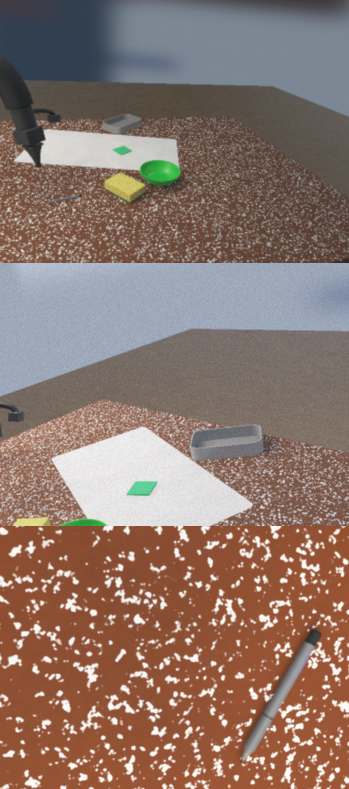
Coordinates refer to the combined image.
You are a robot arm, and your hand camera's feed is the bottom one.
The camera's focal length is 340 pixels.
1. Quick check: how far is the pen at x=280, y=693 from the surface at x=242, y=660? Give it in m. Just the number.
0.034
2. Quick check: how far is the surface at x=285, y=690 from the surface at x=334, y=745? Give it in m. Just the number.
0.068
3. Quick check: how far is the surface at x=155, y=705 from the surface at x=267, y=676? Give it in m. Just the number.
0.075
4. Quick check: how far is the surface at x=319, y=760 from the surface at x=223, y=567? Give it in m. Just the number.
0.156
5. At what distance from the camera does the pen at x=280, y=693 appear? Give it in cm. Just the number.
22.0
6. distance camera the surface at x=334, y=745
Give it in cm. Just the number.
24.9
